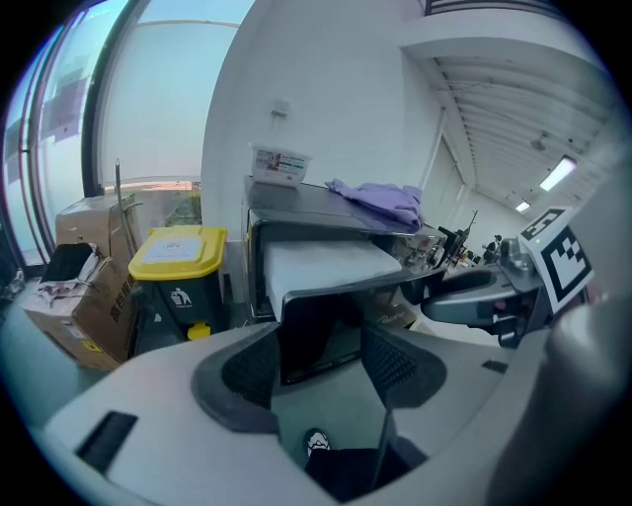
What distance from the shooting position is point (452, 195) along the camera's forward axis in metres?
3.04

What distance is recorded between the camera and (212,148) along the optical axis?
56.5cm

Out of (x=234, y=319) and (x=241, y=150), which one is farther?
(x=234, y=319)

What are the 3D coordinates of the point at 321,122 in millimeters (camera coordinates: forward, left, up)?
(765, -19, 817)

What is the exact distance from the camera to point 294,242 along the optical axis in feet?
0.48

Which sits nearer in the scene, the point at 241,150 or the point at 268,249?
the point at 268,249

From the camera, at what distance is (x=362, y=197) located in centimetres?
37.4

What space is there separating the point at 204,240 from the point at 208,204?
11.08 inches

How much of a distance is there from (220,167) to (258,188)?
62.1cm

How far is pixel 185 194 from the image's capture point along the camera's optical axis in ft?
2.60

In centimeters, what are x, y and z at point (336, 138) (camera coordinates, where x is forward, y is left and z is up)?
(87.3, -12.2, 77.1)

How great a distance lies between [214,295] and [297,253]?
0.62 meters

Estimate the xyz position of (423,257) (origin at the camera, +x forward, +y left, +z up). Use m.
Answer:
(0.321, -0.257, -0.016)

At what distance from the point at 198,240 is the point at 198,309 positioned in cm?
31.2

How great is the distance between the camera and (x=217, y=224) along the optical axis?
0.79 m

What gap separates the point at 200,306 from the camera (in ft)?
1.75

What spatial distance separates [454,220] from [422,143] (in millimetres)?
4341

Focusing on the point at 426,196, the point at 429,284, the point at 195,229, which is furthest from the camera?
the point at 426,196

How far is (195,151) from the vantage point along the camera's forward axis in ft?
2.24

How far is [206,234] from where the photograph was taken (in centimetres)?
59.9

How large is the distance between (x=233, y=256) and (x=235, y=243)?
0.295ft

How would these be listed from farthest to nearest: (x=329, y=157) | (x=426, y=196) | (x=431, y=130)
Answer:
(x=426, y=196)
(x=431, y=130)
(x=329, y=157)

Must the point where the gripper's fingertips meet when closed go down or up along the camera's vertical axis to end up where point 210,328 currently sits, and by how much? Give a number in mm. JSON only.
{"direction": "down", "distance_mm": 378}

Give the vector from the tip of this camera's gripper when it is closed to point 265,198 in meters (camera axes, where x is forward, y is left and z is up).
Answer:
(0.062, 0.074, 0.119)

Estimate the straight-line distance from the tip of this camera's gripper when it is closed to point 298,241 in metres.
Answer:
0.08

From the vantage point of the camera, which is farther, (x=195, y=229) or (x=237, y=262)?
(x=237, y=262)

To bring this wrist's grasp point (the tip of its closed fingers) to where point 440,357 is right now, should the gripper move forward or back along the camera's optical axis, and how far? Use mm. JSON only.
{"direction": "back", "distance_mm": 70}
